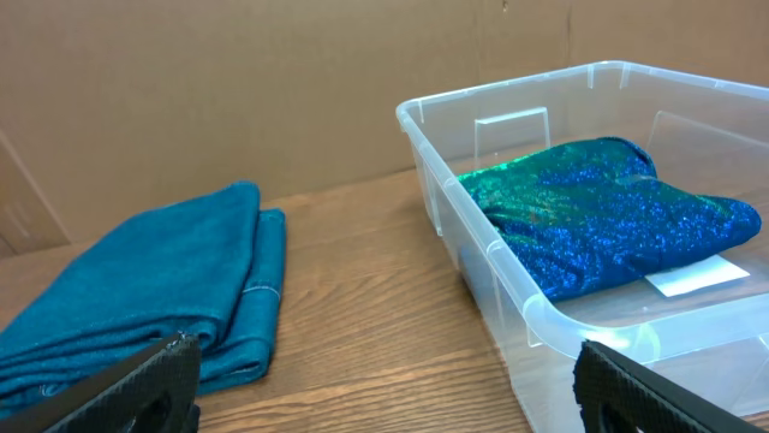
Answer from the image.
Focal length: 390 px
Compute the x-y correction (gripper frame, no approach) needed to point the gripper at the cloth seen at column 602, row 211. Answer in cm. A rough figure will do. 19 to the right, 7 down
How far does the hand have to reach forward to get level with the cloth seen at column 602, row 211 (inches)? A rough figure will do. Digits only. 9
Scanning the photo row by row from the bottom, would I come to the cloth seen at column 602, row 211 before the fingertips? no
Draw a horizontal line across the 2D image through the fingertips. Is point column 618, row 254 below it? no
